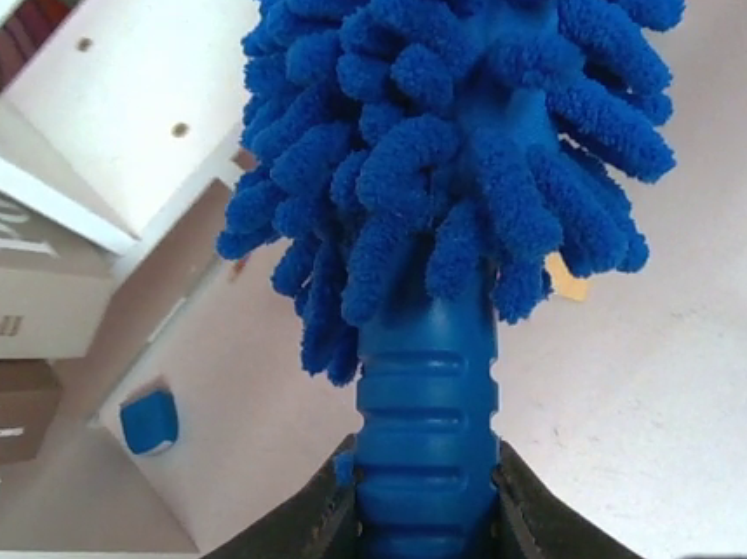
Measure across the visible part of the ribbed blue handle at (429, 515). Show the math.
Physical size ≈ 2.1 cm
Opposite edges: (359, 515), (491, 515)
Size in the image = 491 - 359 = 132 px
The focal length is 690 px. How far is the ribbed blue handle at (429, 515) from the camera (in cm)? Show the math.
Depth = focal length * physical size / size in the image = 690 * 2.1 / 132 = 11.0 cm
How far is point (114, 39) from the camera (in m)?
0.350
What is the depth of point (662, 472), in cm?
45.0
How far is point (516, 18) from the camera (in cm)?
10.0
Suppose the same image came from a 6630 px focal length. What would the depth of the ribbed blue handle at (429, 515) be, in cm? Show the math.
Depth = focal length * physical size / size in the image = 6630 * 2.1 / 132 = 105.5 cm
